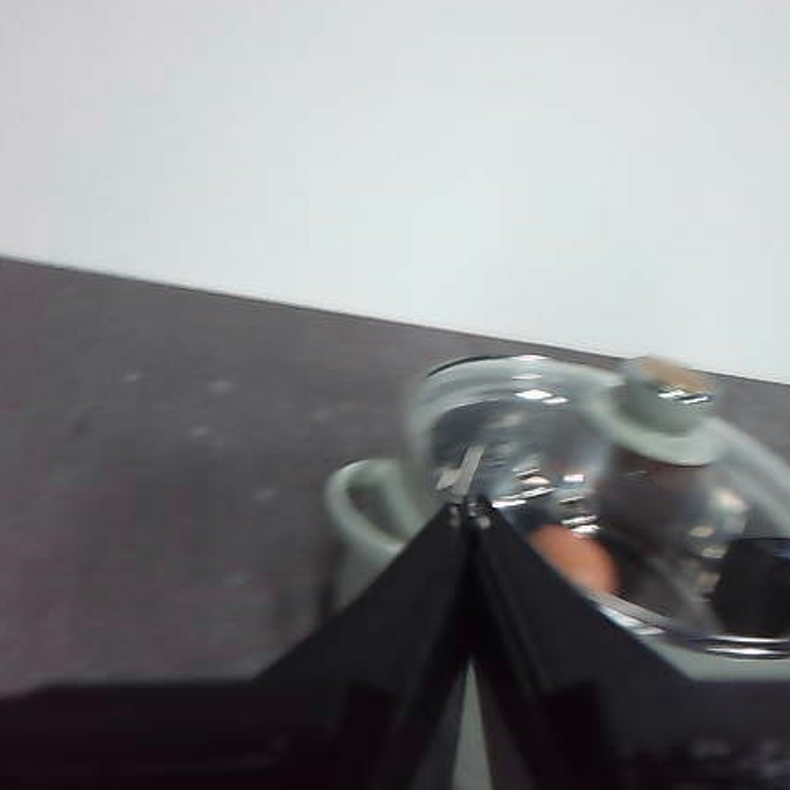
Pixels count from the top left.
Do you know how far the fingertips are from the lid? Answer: roughly 37.4 cm
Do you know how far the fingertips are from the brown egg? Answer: roughly 30.0 cm
